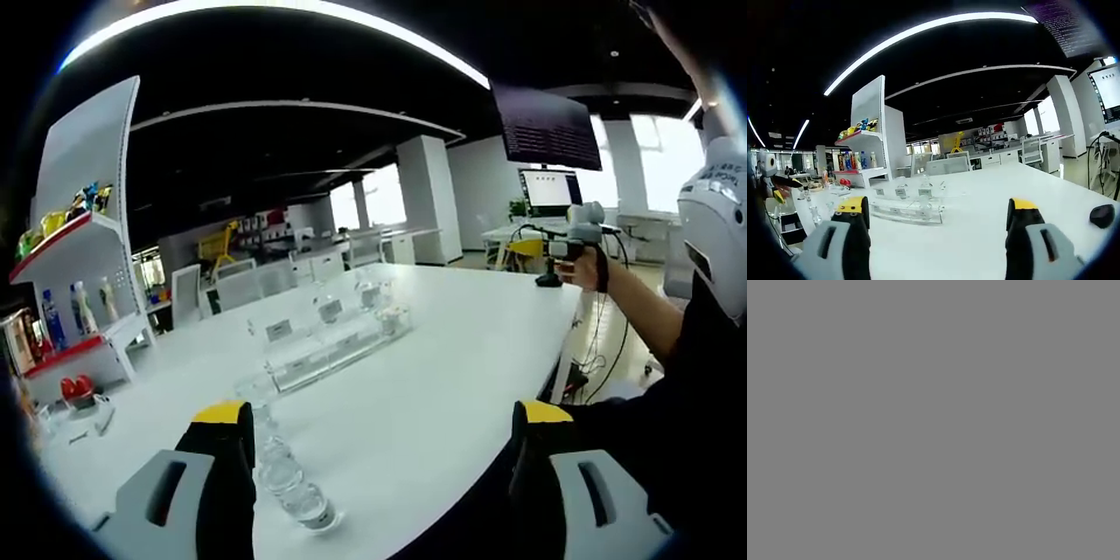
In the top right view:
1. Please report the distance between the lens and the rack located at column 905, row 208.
around 0.38 m
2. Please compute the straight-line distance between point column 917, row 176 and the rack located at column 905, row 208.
around 1.40 m
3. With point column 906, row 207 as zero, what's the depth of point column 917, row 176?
around 1.35 m
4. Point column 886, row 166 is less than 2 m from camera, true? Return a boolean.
true
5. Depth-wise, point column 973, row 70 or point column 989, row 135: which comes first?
point column 973, row 70
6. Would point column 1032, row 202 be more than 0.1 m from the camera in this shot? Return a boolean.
true
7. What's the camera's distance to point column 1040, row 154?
around 1.88 m
